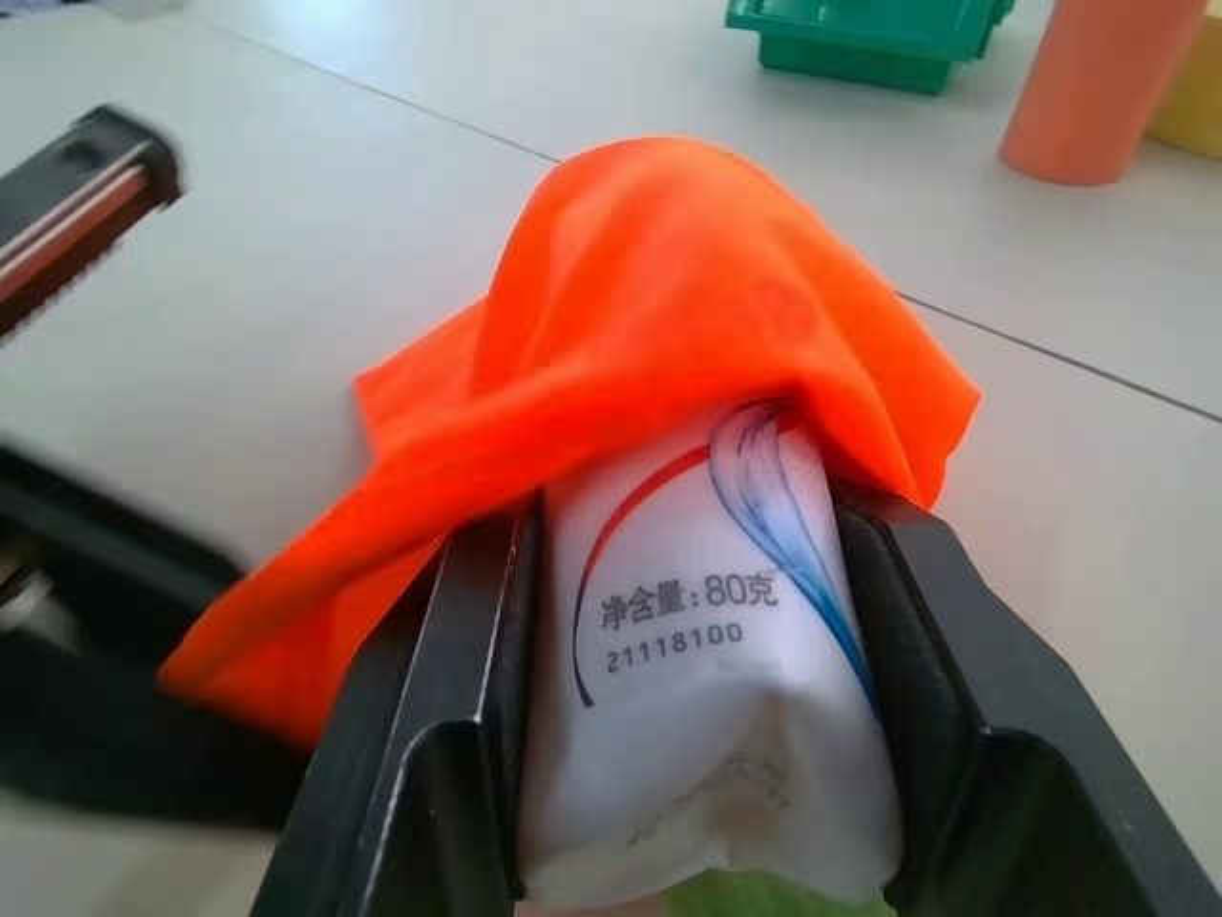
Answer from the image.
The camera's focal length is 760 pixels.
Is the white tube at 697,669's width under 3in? yes
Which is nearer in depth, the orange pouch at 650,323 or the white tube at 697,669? white tube
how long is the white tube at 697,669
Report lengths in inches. 1.7
